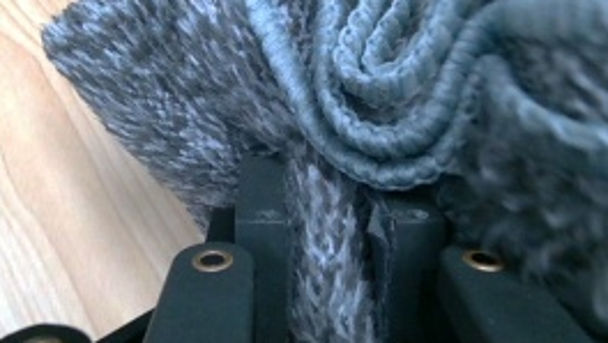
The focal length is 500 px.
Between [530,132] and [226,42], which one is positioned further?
[226,42]

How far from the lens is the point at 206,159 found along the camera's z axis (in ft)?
0.322

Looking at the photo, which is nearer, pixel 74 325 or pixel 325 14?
pixel 325 14

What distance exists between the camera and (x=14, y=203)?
138 mm

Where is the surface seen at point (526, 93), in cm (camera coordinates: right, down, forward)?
(2.9, -1.0, 6.8)

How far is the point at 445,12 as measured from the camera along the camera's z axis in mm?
76

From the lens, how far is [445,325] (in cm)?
7.3

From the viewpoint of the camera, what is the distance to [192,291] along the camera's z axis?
0.064 metres

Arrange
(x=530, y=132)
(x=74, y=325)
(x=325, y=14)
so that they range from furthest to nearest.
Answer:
(x=74, y=325), (x=325, y=14), (x=530, y=132)

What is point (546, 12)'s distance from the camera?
0.063 meters

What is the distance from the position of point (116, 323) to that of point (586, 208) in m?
0.113

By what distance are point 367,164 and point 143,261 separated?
8.0cm

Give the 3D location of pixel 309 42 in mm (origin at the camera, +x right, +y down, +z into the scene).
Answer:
(1, -23, 88)

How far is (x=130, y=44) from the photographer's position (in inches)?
3.51

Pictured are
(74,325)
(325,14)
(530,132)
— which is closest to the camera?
(530,132)

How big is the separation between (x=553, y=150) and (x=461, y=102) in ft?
0.054

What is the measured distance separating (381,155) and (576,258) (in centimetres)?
3.1

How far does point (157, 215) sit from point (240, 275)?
8.1 cm

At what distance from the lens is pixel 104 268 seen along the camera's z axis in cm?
13.5

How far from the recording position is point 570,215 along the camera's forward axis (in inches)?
2.64

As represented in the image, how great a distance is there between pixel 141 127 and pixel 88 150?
0.057 meters

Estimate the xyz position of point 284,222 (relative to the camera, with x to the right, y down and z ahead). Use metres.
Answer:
(-0.003, 0.008, 0.076)
